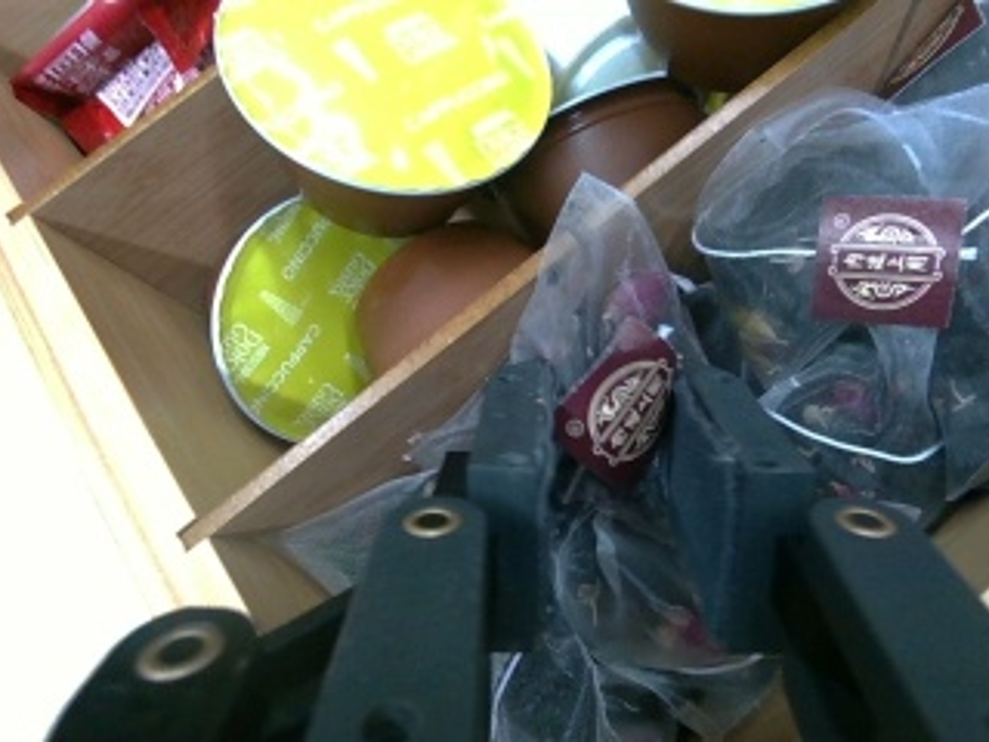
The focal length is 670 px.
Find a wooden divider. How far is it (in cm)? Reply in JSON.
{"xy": [406, 412], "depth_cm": 10.3}
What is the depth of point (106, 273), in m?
0.125
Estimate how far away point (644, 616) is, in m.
0.101
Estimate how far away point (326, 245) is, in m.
0.132
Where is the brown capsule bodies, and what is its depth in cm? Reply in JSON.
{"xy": [428, 279], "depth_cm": 12.2}
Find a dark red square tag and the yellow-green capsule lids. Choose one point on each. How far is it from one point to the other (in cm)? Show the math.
Dark red square tag: at (888, 255), depth ≈ 10.4 cm
Yellow-green capsule lids: at (387, 81), depth ≈ 10.6 cm
Gap across the image ≈ 8.3 cm
Depth gap = 10.6 - 10.4 = 0.2 cm
Total distance = √(gap across the image² + depth gap²) = √(8.3² + 0.2²) = 8.3 cm
